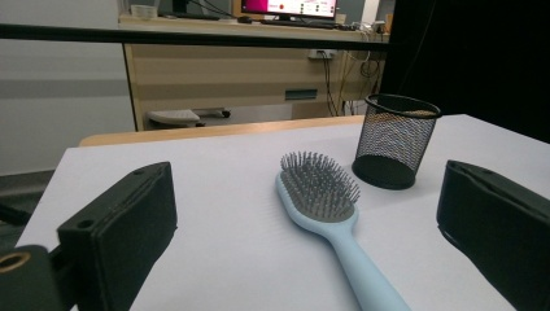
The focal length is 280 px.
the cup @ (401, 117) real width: 74 mm
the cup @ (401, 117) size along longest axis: 123 mm
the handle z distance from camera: 186 mm
